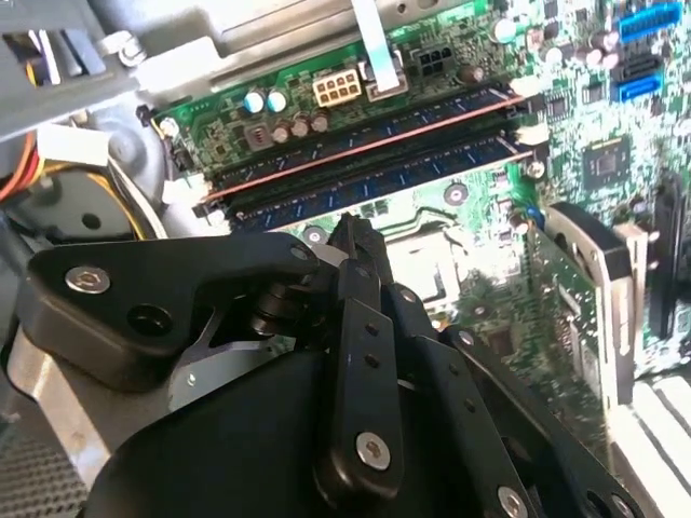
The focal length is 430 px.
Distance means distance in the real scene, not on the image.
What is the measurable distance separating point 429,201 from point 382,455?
16.7 cm

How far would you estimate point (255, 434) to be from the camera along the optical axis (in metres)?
0.063

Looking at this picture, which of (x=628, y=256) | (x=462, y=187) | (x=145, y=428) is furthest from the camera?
(x=462, y=187)

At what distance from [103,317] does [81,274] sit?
0.034 feet

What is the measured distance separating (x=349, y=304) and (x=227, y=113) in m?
0.134

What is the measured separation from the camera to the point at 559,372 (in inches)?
9.56

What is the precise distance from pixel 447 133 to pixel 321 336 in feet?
0.425

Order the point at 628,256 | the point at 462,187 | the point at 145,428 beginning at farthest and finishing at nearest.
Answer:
1. the point at 462,187
2. the point at 628,256
3. the point at 145,428

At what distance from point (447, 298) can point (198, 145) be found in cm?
15.3

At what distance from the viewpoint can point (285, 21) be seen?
0.187m

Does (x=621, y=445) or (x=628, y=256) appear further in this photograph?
(x=621, y=445)

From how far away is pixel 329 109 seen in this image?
0.184 metres

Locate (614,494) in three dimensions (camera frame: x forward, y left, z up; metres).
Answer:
(0.080, -0.051, -0.045)

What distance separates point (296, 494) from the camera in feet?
0.191

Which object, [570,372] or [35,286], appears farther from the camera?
[570,372]

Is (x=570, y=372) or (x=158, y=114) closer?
(x=158, y=114)

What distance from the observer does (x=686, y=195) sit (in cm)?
21.1

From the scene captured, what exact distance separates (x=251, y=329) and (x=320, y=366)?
29 mm

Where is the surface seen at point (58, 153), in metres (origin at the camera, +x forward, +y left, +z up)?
(0.173, 0.117, 0.043)

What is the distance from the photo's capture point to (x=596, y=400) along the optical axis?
0.194m

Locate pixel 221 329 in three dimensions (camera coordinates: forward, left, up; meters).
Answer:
(0.102, 0.029, -0.017)

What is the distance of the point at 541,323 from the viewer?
25.3 centimetres

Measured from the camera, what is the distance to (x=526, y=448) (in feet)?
0.302
